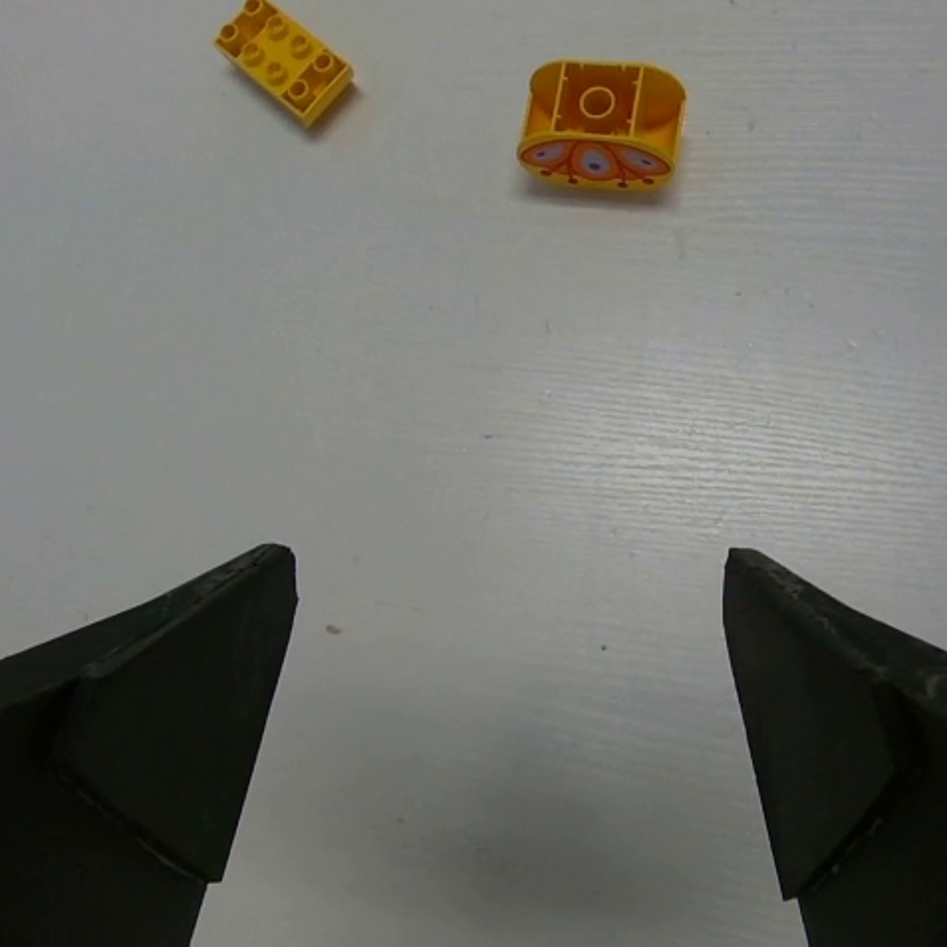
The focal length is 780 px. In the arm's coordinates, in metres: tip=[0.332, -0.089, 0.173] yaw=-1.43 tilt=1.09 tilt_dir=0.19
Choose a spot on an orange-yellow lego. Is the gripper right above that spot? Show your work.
Orange-yellow lego: pixel (263, 42)
Spot straight below the gripper: (568, 604)
Error right in the image ≈ -0.135 m
Error up in the image ≈ 0.250 m
Image right, in the arm's axes = (cos(yaw), sin(yaw)) = (cos(-1.43), sin(-1.43)) = (0.140, -0.990)
Image up, in the arm's axes = (-sin(yaw), cos(yaw)) = (0.990, 0.140)
Move = error right × image right + error up × image up = -0.135 × (0.140, -0.990) + 0.250 × (0.990, 0.140) = (0.229, 0.169) m
Goal = tip + move = (0.332, -0.089) + (0.229, 0.169) = (0.561, 0.080) m
Distance to move = √(0.229² + 0.169²) = 0.285 m
Lined up (within 0.02 m)? 0.285 ≥ 0.02, so no
